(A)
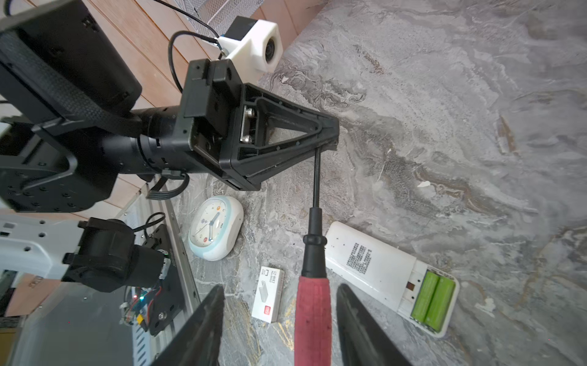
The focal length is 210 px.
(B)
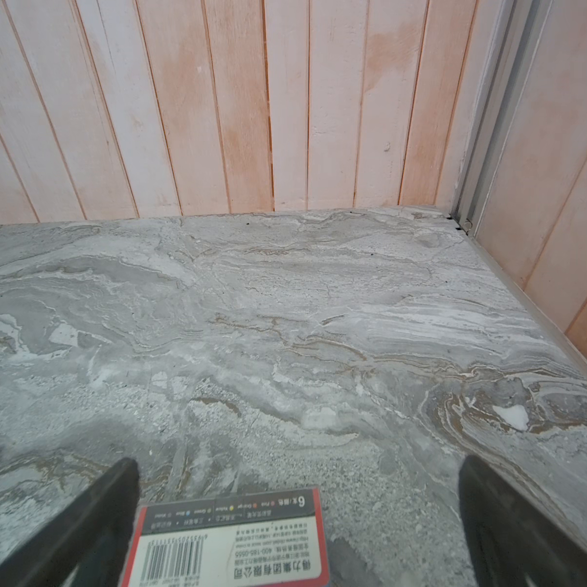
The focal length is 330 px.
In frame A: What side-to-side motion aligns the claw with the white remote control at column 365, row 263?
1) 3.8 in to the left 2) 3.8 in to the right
2
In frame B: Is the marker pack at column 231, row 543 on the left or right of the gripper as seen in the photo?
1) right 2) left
2
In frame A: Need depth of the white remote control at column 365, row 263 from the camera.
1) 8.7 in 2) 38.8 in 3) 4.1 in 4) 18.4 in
1
